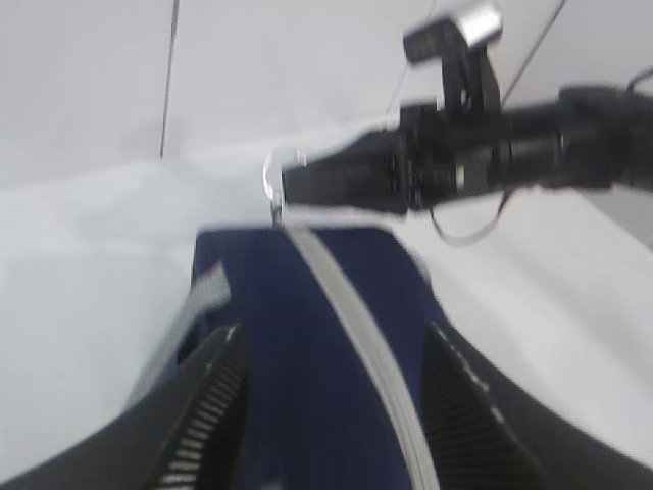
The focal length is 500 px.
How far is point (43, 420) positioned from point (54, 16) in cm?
32.1

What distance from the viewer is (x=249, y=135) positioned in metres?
0.670

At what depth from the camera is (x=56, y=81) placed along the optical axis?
46.7 cm

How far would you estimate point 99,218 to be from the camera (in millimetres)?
495

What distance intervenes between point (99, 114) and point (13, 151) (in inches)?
3.41

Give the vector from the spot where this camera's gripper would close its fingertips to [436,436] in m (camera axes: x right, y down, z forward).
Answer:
(0.021, 0.012, -0.014)

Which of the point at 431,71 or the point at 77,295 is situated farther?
the point at 431,71

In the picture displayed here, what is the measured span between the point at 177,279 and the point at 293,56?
328 mm

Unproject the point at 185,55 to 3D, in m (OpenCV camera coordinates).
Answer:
(-0.151, -0.184, 0.537)

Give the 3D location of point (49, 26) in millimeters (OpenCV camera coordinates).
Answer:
(-234, -171, 427)

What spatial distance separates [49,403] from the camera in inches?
14.35

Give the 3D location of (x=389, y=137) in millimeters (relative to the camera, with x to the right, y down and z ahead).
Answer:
(38, -56, 306)

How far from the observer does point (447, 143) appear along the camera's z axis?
1.010 ft

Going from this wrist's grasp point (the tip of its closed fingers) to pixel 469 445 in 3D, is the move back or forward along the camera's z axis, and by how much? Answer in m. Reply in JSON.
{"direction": "back", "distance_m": 0.033}

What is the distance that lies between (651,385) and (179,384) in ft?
2.071

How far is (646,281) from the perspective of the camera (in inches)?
28.05

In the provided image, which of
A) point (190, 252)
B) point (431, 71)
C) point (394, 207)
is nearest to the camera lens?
point (394, 207)

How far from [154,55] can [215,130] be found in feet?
0.476

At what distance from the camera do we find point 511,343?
0.548 m

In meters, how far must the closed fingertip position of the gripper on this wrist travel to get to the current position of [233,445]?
0.030

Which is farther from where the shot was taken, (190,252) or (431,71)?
(431,71)

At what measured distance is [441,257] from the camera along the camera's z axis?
0.616 meters

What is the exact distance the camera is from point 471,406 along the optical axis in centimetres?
8.6

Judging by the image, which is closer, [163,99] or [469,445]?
[469,445]

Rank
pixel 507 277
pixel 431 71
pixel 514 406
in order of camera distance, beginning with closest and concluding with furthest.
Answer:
pixel 514 406 < pixel 507 277 < pixel 431 71

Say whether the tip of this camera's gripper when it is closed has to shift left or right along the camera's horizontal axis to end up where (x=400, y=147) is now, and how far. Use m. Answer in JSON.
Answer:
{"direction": "right", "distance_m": 0.042}

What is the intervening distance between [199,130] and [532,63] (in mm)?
772
